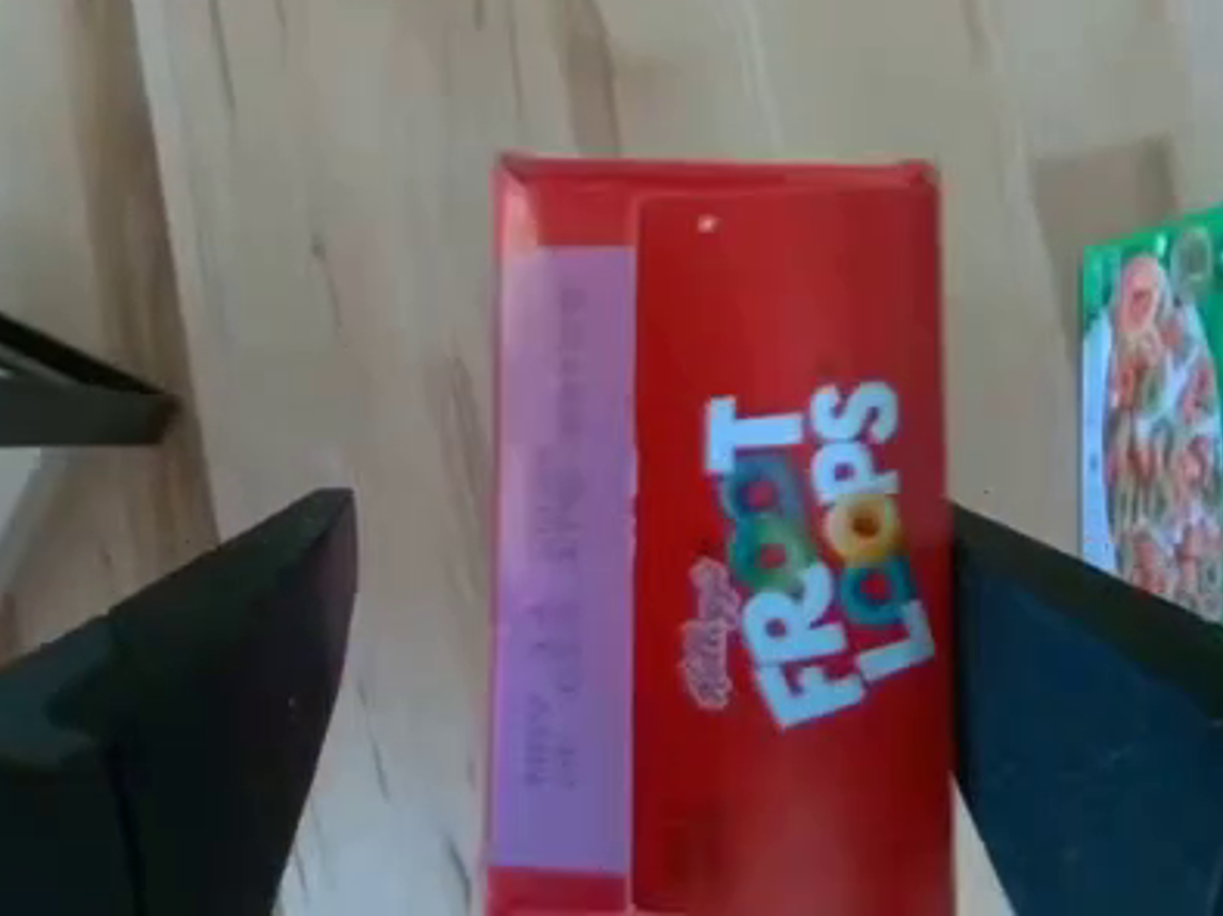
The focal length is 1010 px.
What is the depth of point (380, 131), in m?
0.214
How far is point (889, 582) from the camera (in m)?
0.087
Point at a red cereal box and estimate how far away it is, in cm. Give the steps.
Position in the image: (718, 718)
Edges: (498, 537), (948, 537)
Size in the image = 948 − 498 = 450 px
Actual size ≈ 3.9 cm
Depth = focal length × actual size ÷ size in the image = 1010 × 3.9 ÷ 450 = 8.8 cm
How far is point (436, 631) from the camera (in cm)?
20.7
